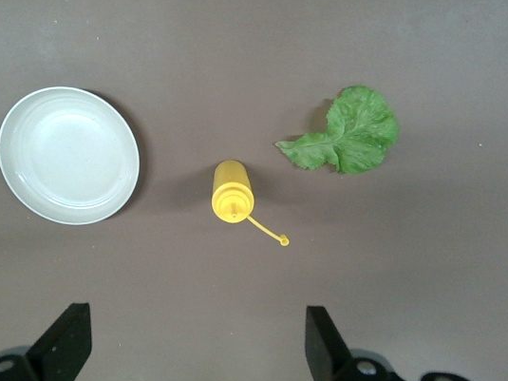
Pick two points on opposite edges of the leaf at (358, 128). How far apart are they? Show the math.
True size ≈ 14.0 cm
Edges: (308, 168), (388, 106)
Size in the image = sqrt((388 - 308)^2 + (168 - 106)^2) = 101 px
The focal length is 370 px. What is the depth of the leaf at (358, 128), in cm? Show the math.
Depth = focal length * true size / size in the image = 370 * 14.0 / 101 = 51.3 cm
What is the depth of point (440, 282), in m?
0.595
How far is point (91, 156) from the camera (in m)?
0.533
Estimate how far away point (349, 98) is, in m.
0.512
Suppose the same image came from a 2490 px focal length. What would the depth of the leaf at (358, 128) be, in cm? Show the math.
Depth = focal length * true size / size in the image = 2490 * 14.0 / 101 = 345.1 cm
